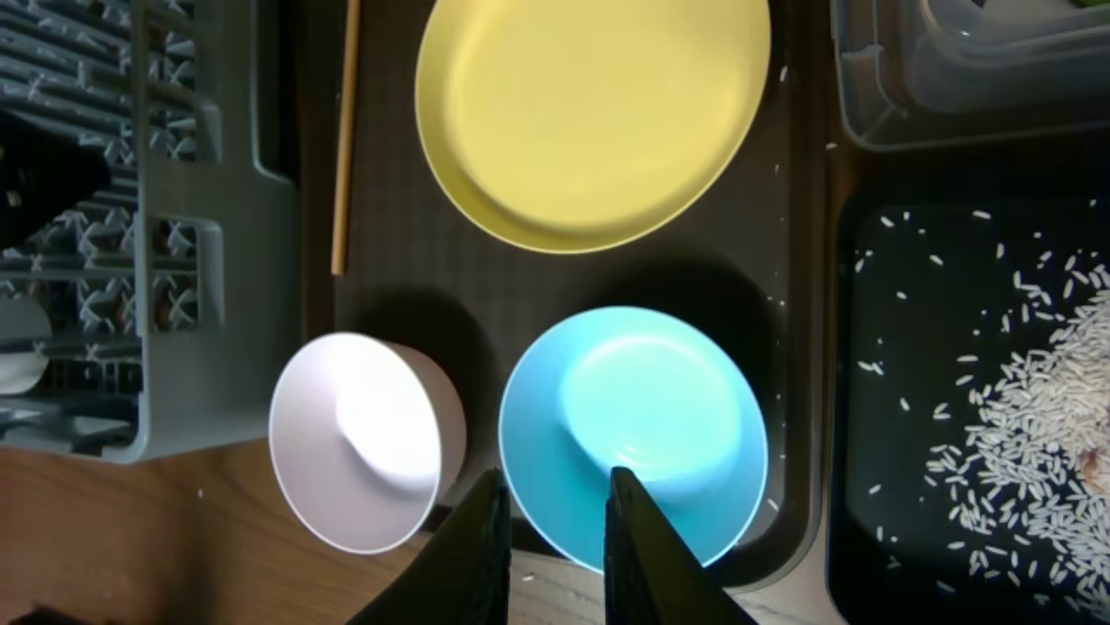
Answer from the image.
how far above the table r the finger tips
0.197 m
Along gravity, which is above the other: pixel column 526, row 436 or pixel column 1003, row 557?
Pixel column 526, row 436
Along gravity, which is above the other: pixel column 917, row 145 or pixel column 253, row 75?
Pixel column 253, row 75
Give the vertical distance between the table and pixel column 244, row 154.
0.036 m
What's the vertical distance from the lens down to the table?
0.283 m
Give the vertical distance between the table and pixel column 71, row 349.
0.029 m
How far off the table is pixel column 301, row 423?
0.030 m
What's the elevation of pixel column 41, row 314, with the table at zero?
0.038 m
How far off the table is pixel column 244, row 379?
0.042 m
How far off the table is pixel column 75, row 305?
0.017 m
